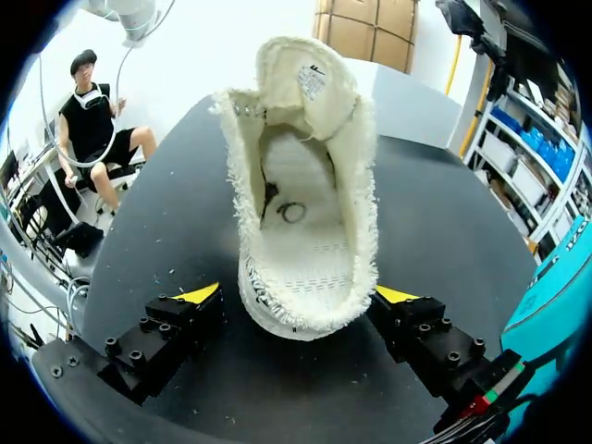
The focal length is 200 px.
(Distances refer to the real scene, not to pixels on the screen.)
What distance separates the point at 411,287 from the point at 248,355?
0.410 ft

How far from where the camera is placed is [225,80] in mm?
1069

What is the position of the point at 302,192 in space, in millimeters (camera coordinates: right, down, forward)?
(4, -24, 171)

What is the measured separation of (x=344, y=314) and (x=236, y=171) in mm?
85

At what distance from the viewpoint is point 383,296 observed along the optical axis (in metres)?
0.09

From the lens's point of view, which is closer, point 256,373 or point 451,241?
point 256,373

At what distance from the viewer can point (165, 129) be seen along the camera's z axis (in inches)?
47.50

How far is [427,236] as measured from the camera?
168 mm

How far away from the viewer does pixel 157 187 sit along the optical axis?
178 mm

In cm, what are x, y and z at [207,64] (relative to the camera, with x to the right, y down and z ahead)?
(-62.8, -108.5, 93.3)

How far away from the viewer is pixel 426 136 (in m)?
0.36

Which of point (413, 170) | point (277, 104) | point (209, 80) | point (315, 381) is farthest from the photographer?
point (209, 80)

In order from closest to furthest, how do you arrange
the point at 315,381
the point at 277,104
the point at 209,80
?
1. the point at 315,381
2. the point at 277,104
3. the point at 209,80

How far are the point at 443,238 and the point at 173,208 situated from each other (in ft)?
0.91

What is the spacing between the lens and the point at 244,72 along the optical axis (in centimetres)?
105.5

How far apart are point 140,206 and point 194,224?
79 millimetres

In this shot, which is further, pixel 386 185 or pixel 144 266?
pixel 386 185

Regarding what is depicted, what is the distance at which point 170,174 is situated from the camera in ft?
0.64

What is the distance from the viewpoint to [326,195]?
170 mm

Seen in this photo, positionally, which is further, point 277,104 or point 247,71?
point 247,71

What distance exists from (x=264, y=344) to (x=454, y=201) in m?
0.30

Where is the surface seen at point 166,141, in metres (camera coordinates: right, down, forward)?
(-0.220, -0.131, 0.257)

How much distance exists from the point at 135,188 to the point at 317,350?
9.83 inches
